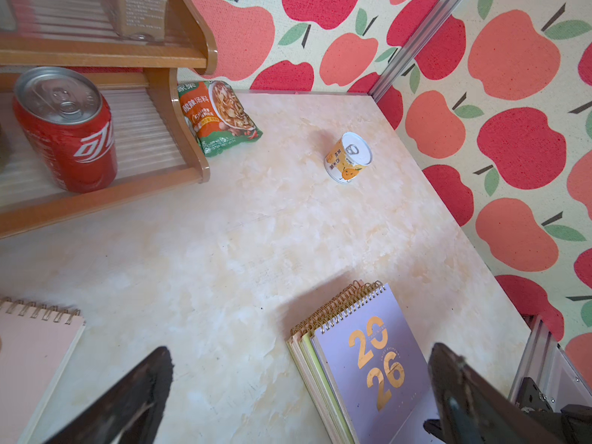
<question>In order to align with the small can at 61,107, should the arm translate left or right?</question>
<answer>Left</answer>
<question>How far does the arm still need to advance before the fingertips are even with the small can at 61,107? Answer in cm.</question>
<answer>15.6 centimetres</answer>
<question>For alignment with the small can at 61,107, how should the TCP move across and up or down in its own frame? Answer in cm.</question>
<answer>19.0 centimetres left, then 6.7 centimetres up</answer>
